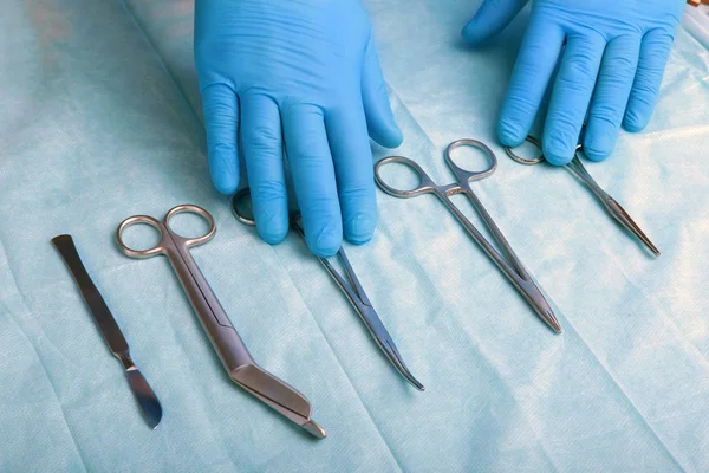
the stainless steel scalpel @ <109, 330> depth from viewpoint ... 70.6 centimetres
